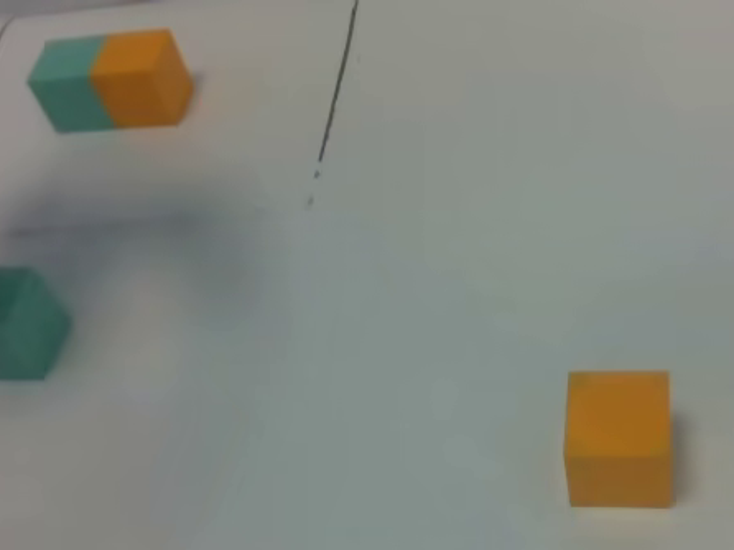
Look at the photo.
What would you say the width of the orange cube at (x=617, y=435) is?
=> Approximately 4.0 centimeters.
